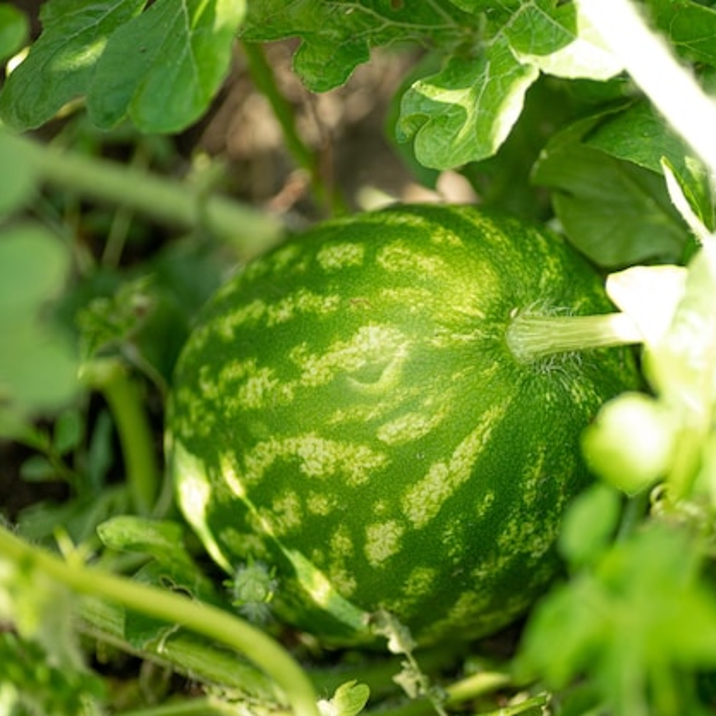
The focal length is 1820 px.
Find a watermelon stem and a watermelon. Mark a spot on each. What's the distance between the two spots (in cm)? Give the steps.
Watermelon stem: at (567, 333), depth ≈ 45.8 cm
Watermelon: at (390, 419), depth ≈ 45.5 cm
Gap across the image ≈ 4.9 cm
Depth gap = 45.8 − 45.5 = 0.3 cm
Distance = √(gap across the image² + depth gap²) = √(4.9² + 0.3²) = 4.9 cm
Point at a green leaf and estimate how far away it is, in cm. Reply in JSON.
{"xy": [610, 201], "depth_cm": 53.7}
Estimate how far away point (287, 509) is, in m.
0.468
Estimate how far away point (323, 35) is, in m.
0.474
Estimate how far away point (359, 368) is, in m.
0.460
